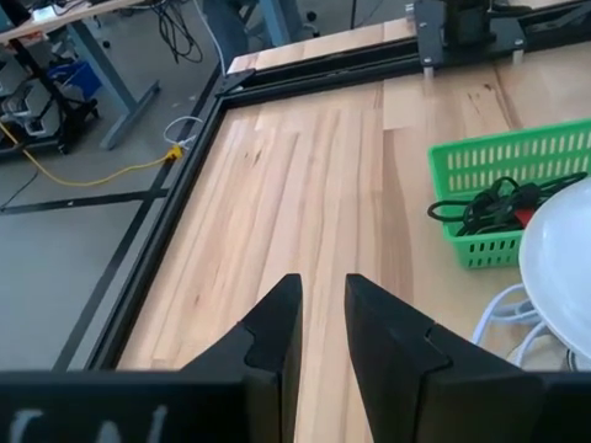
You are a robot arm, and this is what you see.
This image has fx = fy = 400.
Of point (x=525, y=379) and point (x=88, y=89), the camera is farther from point (x=88, y=89).
Of point (x=557, y=78) and point (x=64, y=297), the camera is farther from point (x=64, y=297).
Of point (x=582, y=21) and point (x=129, y=240), the camera is farther from point (x=129, y=240).
From point (x=484, y=86) to point (x=129, y=240) it is 174.2cm.
